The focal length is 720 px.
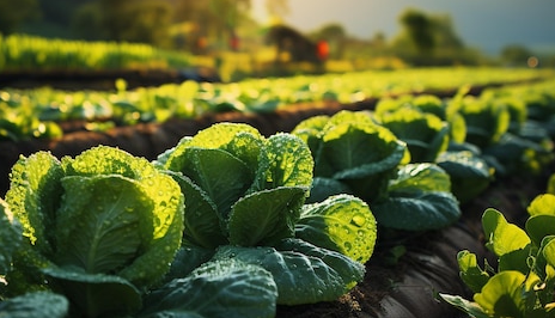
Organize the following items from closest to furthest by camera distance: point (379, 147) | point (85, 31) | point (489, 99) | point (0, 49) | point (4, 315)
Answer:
point (4, 315) < point (379, 147) < point (489, 99) < point (0, 49) < point (85, 31)

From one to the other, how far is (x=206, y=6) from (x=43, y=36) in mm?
15872

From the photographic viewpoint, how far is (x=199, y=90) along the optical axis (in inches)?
458

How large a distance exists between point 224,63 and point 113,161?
3154 cm

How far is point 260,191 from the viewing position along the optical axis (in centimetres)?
262

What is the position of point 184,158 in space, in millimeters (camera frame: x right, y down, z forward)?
(-368, -2, 2844)

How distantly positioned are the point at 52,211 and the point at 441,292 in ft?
7.01

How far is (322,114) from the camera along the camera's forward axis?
922 centimetres

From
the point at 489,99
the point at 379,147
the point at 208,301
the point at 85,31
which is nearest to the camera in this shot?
the point at 208,301

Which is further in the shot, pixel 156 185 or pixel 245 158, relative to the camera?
pixel 245 158

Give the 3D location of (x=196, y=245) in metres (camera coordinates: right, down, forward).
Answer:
(-0.32, 0.35, 2.87)

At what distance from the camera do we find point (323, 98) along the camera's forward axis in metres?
11.3

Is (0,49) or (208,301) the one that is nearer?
(208,301)

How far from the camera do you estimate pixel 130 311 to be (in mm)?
2159

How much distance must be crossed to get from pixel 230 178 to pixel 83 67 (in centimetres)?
1706

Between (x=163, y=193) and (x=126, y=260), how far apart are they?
0.78 ft

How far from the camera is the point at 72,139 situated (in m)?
6.32

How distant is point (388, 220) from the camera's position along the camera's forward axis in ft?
12.2

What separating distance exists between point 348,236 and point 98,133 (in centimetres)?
423

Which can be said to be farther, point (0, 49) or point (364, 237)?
point (0, 49)

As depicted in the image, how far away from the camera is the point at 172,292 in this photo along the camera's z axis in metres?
2.22

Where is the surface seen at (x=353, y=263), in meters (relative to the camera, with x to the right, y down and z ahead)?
(0.28, 0.39, 2.68)

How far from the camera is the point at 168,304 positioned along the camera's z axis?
219 cm
